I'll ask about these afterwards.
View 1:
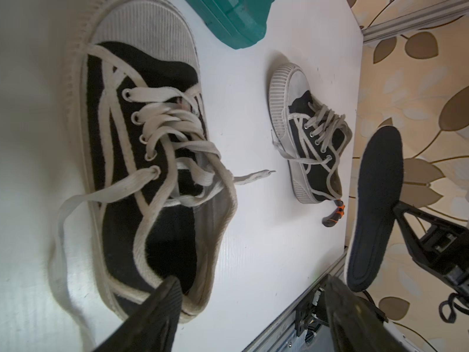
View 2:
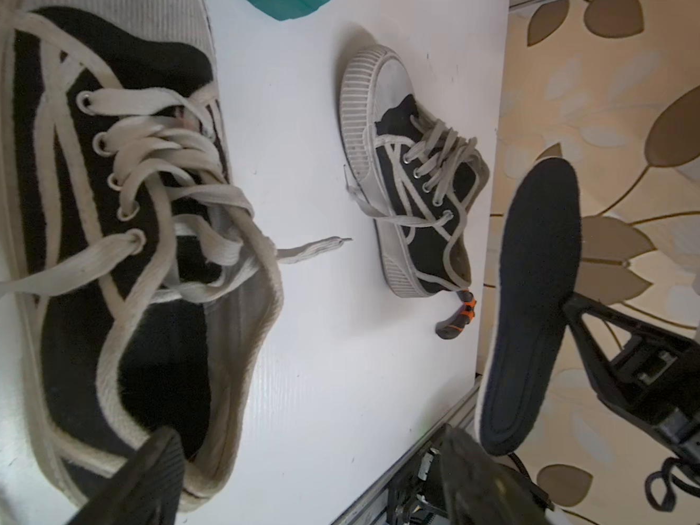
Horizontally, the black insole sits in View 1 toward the right.
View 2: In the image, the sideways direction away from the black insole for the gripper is left.
